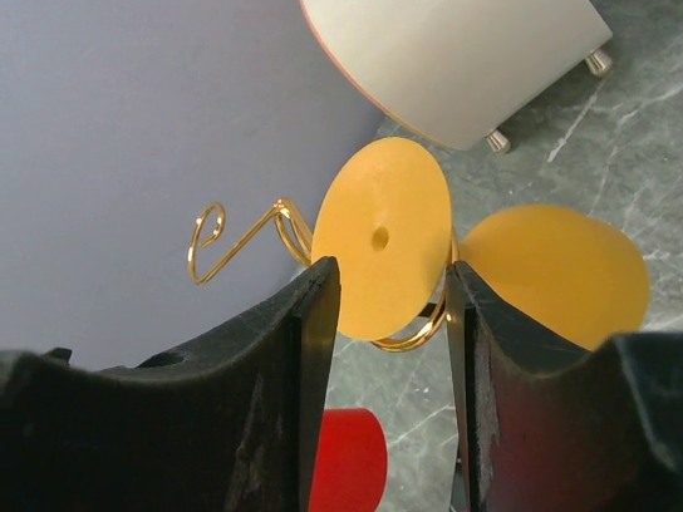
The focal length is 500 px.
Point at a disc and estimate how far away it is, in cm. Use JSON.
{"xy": [383, 222], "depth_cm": 18.3}
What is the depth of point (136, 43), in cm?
53.2
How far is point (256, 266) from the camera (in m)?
0.755
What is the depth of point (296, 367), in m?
0.094
